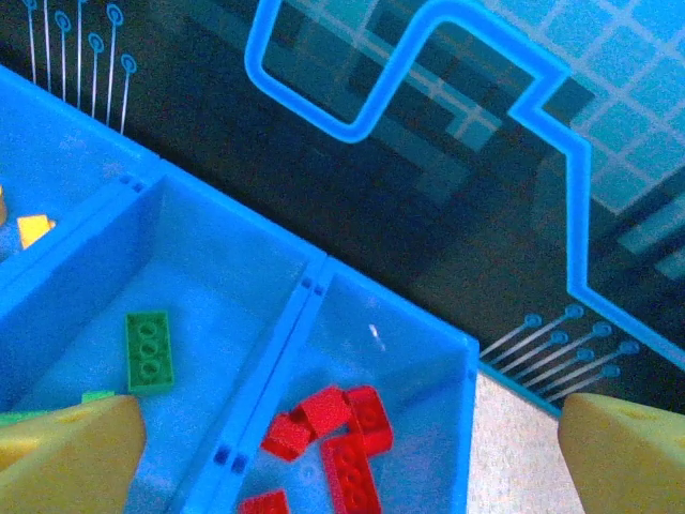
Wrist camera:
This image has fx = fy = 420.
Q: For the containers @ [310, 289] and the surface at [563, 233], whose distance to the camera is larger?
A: the surface at [563, 233]
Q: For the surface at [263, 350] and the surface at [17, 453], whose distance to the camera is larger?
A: the surface at [263, 350]
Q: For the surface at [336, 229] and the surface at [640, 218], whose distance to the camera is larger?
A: the surface at [336, 229]
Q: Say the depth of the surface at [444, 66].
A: ~32.7 cm
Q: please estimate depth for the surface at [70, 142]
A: ~32.6 cm
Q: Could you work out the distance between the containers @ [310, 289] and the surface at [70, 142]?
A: ~22.2 cm
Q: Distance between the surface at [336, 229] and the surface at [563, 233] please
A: ~22.6 cm
